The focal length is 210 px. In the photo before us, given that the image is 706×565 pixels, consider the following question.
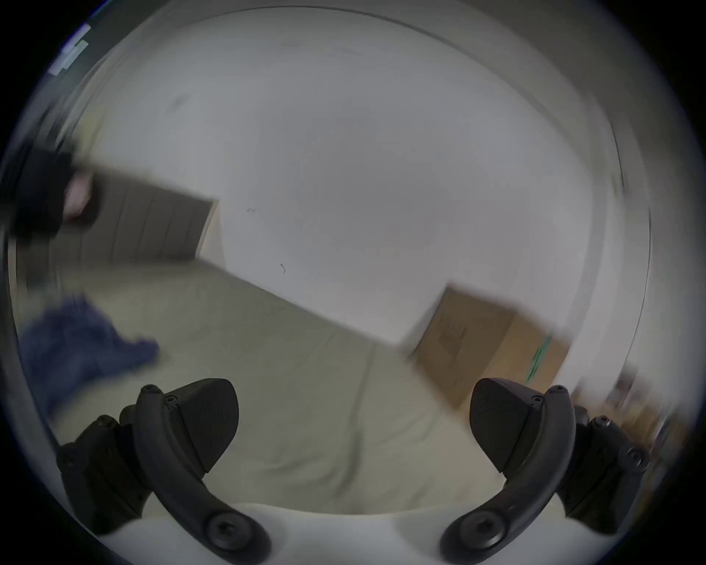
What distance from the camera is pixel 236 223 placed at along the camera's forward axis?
1.087 meters

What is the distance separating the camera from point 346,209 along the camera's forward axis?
108.5 centimetres

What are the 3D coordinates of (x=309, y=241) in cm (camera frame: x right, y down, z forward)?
(-23.8, -22.5, 111.4)

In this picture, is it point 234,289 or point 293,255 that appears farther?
point 293,255

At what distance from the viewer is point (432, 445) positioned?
400mm

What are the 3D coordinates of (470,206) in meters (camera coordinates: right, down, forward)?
(0.707, -0.457, 1.071)

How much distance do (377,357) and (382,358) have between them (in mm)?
28

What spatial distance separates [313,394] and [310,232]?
847mm

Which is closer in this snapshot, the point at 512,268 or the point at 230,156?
the point at 230,156

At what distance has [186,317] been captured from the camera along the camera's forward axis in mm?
567

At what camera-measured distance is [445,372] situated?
0.851 meters

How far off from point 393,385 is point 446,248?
82.9cm

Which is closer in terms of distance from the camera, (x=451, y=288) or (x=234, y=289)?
(x=234, y=289)

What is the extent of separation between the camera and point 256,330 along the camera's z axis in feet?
2.317

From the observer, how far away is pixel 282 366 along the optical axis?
1.858ft

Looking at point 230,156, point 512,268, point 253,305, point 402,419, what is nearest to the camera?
point 402,419

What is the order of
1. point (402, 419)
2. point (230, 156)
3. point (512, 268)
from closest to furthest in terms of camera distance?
point (402, 419), point (230, 156), point (512, 268)

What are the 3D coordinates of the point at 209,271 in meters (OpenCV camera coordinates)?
(-0.855, -0.067, 1.060)

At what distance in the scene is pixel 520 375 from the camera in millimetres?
612

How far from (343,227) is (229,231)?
69.2 centimetres

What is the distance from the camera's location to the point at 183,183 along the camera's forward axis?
3.350ft

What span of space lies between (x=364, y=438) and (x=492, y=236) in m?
1.280

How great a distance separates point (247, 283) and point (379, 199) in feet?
2.934
